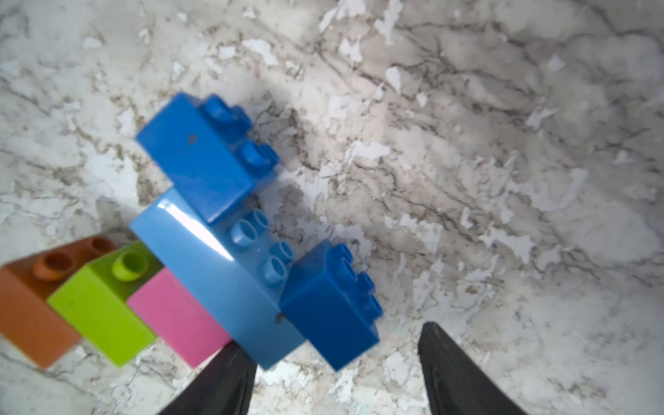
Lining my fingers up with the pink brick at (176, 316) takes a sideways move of 0.051m left.
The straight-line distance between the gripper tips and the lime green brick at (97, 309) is 0.080m.
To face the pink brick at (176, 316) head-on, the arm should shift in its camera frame up.
